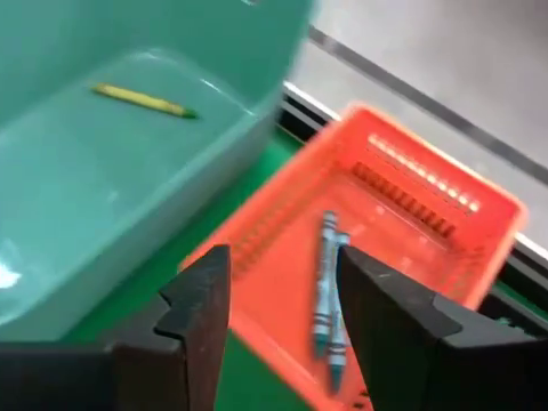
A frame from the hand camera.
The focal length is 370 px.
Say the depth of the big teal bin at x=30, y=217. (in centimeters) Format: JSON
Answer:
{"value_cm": 23.5}
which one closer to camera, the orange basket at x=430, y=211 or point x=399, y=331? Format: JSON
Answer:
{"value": "point x=399, y=331"}
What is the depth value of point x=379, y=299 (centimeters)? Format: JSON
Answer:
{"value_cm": 8.0}
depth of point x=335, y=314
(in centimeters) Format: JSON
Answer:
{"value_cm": 21.5}
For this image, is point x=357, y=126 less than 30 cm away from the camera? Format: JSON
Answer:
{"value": true}
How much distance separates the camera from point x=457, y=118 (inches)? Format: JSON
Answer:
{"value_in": 59.1}
